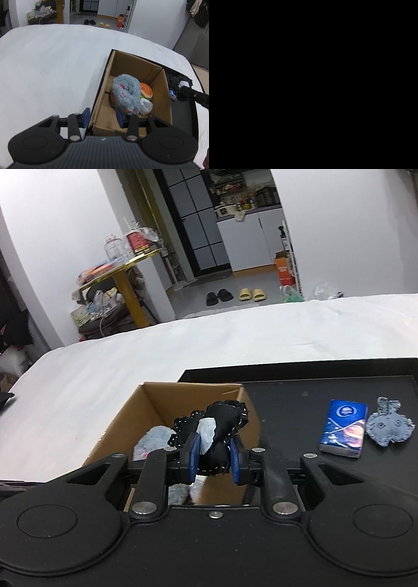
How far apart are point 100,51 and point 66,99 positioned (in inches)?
9.96

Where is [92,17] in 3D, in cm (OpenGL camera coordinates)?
(-26.4, 173.5, -199.1)

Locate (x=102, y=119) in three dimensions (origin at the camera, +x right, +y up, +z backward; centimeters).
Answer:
(-0.2, -7.6, -21.2)

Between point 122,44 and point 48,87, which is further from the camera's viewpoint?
point 122,44

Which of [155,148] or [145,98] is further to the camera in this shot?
[145,98]

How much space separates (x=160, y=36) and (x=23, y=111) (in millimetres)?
1770

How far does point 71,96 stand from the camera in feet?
0.83

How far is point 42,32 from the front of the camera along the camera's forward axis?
0.48 meters

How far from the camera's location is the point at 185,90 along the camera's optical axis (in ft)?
0.42

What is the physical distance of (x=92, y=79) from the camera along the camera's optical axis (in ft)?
0.97

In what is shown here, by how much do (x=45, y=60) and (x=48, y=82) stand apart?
0.12 metres

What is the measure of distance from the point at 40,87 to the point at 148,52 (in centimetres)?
52.0

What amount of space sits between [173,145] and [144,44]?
0.60 m

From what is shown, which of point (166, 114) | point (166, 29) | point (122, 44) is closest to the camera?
point (166, 114)

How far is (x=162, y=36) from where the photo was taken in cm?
119.9

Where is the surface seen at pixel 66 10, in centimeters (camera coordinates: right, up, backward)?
(-61.8, 128.8, -119.2)

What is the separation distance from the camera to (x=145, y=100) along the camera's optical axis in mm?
220

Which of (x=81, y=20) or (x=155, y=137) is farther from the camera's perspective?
(x=81, y=20)

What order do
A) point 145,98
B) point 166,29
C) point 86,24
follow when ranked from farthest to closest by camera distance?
point 86,24 → point 166,29 → point 145,98

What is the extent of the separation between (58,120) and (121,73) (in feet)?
0.74

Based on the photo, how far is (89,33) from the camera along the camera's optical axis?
500 mm

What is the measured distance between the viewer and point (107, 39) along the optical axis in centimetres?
47.9

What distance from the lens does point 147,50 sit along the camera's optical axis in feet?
1.59
